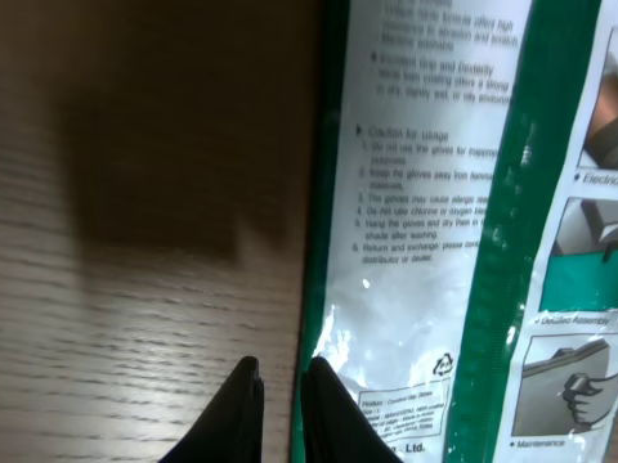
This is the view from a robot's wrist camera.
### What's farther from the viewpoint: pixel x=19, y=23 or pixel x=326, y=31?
pixel x=326, y=31

